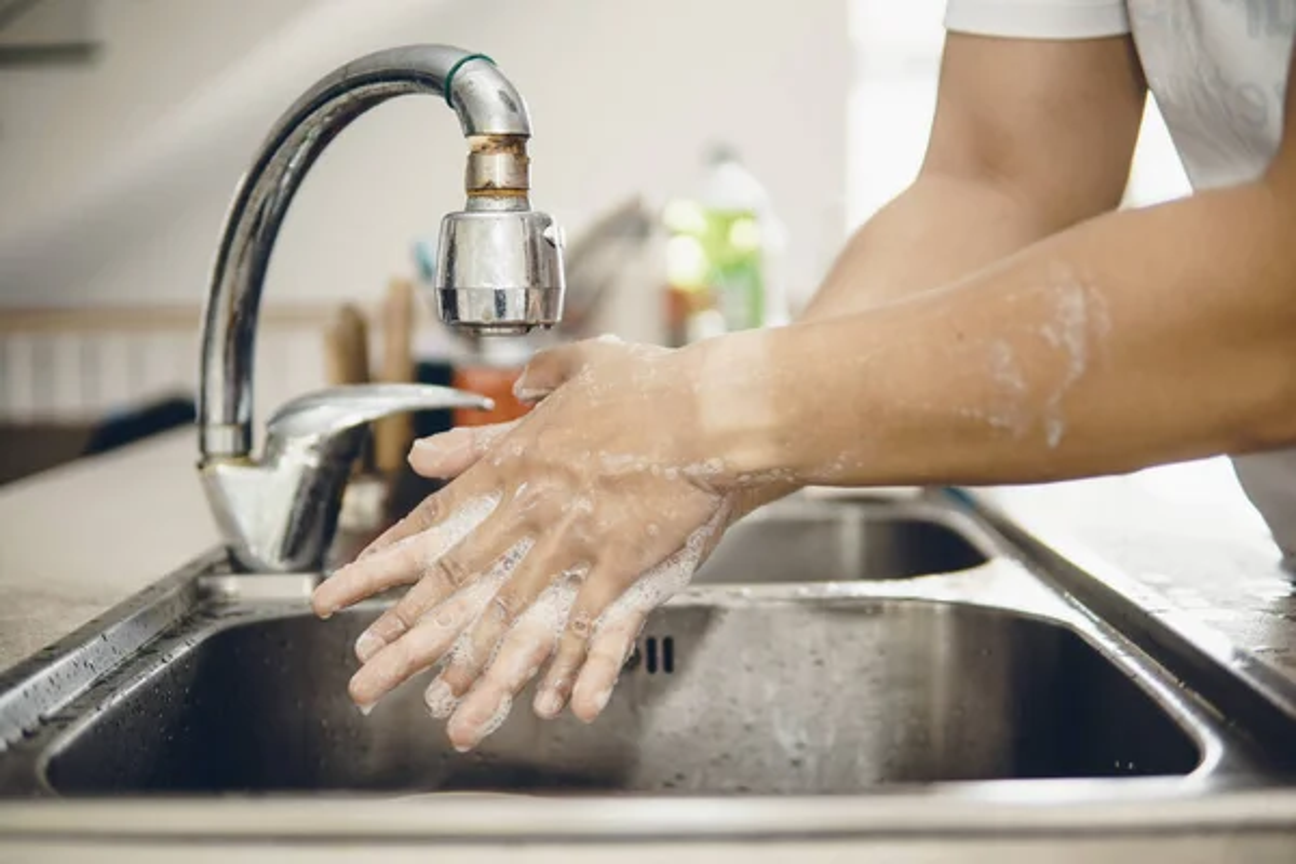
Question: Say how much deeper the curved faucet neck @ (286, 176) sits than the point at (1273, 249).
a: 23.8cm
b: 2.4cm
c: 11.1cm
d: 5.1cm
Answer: a: 23.8cm

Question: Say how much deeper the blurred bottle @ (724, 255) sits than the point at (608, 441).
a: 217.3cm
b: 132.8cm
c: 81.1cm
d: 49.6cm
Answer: b: 132.8cm

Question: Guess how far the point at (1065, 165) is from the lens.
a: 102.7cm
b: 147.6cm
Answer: a: 102.7cm

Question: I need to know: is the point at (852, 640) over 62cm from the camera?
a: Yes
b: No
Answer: a: Yes

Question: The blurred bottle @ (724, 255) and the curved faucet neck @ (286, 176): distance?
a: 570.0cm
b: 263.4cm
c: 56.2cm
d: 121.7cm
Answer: d: 121.7cm

